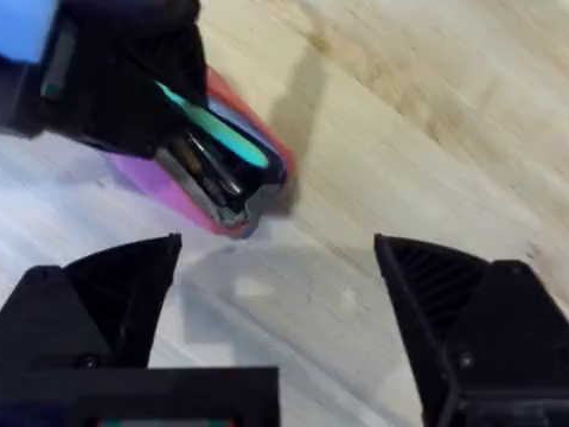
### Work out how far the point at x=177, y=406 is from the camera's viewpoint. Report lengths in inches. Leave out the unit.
3.6

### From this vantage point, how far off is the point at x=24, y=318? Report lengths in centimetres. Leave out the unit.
11.8

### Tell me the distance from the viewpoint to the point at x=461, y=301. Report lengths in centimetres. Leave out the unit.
13.1

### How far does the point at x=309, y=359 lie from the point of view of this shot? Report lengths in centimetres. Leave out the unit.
37.9

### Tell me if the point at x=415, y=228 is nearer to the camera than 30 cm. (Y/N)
N.

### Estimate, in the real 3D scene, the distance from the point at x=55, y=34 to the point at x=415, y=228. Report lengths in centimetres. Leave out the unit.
32.2

